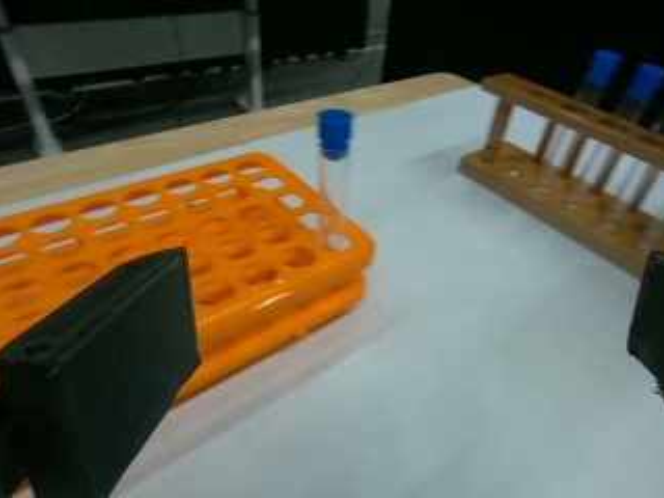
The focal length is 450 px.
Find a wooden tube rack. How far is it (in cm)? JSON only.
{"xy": [507, 169], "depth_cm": 39.8}
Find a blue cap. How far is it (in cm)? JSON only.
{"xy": [335, 119], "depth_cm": 19.9}
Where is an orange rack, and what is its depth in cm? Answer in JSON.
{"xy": [231, 208], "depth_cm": 25.4}
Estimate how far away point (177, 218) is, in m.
0.241
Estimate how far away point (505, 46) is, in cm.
115.0
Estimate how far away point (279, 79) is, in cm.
218.1
